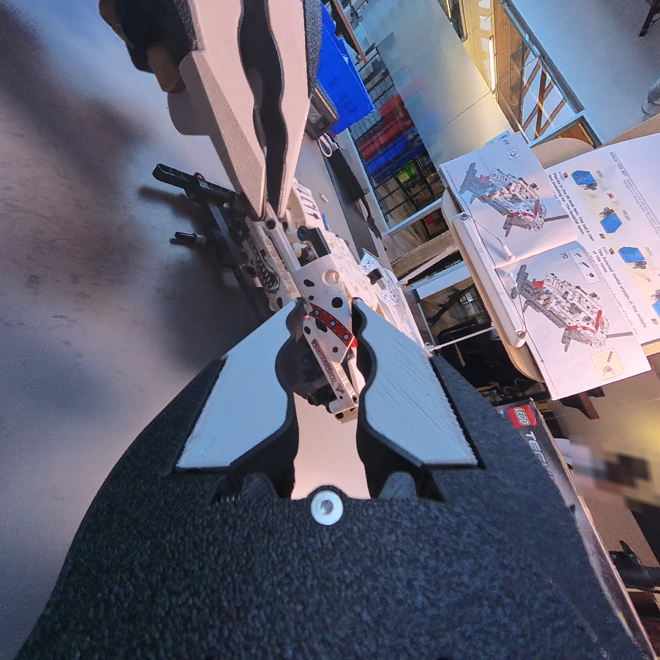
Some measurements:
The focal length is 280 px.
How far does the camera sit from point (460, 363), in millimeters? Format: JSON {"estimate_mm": 2283}
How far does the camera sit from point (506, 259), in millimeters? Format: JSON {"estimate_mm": 400}
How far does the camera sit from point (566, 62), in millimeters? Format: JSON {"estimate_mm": 3075}
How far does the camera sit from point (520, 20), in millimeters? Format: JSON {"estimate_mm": 3347}
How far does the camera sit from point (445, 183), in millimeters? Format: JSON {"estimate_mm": 449}
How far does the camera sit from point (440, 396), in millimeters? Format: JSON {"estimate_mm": 80}
